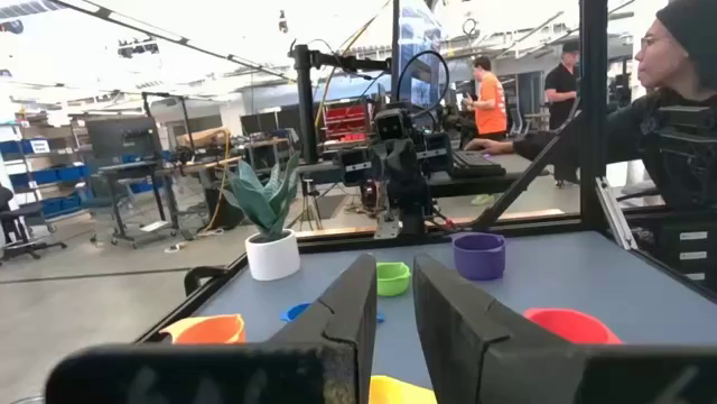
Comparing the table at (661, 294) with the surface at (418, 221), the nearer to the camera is the table at (661, 294).
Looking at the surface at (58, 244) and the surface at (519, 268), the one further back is the surface at (58, 244).
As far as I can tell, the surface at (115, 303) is 2.80 metres from the camera.
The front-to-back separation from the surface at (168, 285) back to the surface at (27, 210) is 1.40 metres.
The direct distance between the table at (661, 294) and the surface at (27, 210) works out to 6.04 metres.
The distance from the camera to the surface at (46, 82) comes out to 4.44 metres.
